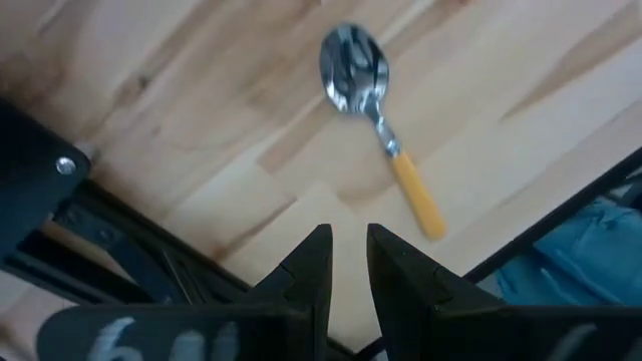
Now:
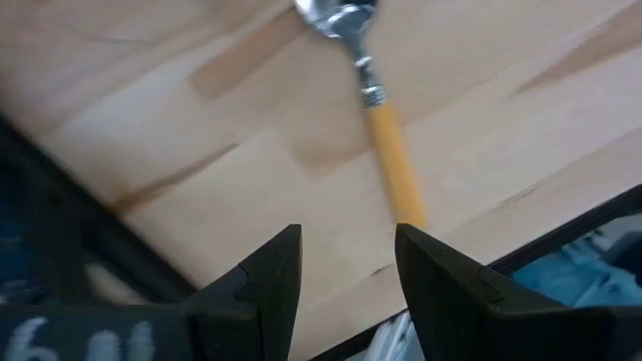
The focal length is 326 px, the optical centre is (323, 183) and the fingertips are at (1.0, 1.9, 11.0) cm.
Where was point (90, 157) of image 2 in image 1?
[193, 229]
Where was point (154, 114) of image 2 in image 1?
[234, 191]
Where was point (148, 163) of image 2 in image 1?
[233, 224]
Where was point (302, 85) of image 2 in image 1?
[339, 150]
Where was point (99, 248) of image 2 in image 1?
[210, 291]
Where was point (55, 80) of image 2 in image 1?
[166, 183]
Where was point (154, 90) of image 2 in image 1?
[233, 175]
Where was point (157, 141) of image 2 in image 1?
[238, 208]
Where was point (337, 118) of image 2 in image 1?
[368, 167]
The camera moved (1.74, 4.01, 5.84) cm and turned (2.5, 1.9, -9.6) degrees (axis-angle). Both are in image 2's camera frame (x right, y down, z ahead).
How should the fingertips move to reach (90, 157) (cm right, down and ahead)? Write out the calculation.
In image 1: (193, 229)
Lens distortion: small
Corrected for the turn = (193, 229) rotated by (-2.5, -1.9, 9.6) degrees = (172, 221)
Shift in x = 172 − 90 = 82 px
Pixels from centre = 172 − 323 = -151 px
Depth = (focal length × move right − pixels from centre × move ahead) / shift = (326 × 1.74 − (-151) × 5.84) / 82 = (567.24 − (-881.84)) / 82 = 1449.08 / 82 = 17.7 cm
Right of the camera = (x − centre x) × depth / focal length = (90 − 323) × 17.7 / 326 = -12.7 cm
Down from the camera = (y − centre y) × depth / focal length = (157 − 183) × 17.7 / 326 = -1.4 cm
From the fingertips = (right, down, depth) − fingertips = (-12.7, -1.4, 17.7) − (1.0, 1.9, 11.0) = (-13.7, -3.3, 6.7) cm
Would closing now pinch that exact spot? no
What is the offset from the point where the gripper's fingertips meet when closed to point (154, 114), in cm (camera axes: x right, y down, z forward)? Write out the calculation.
In image 1: (234, 191)
Lens distortion: small
Corrected for the turn = (234, 191) rotated by (-2.5, -1.9, 9.6) degrees = (221, 189)
Shift in y = 189 − 114 = 75 px
Pixels from centre = 189 − 183 = 6 px
Depth = (focal length × move down − pixels from centre × move ahead) / shift = (326 × 4.01 − 6 × 5.84) / 75 = (1307.26 − 35.04) / 75 = 1272.22 / 75 = 17.0 cm
Right of the camera = (x − centre x) × depth / focal length = (154 − 323) × 17.0 / 326 = -8.8 cm
Down from the camera = (y − centre y) × depth / focal length = (114 − 183) × 17.0 / 326 = -3.6 cm
From the fingertips = (right, down, depth) − fingertips = (-8.8, -3.6, 17.0) − (1.0, 1.9, 11.0) = (-9.8, -5.5, 6.0) cm
Would closing now pinch that exact spot? no
